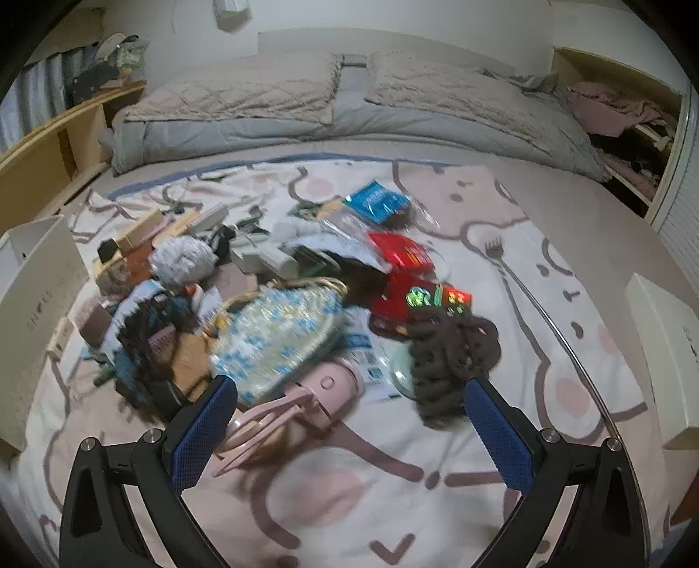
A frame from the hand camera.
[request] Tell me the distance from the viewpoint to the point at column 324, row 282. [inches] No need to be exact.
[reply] around 9 in
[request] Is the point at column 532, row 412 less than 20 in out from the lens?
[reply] yes
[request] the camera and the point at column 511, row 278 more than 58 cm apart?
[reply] no
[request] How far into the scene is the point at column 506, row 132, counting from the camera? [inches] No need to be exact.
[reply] around 25 in
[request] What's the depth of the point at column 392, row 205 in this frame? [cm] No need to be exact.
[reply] around 32 cm
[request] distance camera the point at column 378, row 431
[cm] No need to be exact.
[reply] around 17 cm
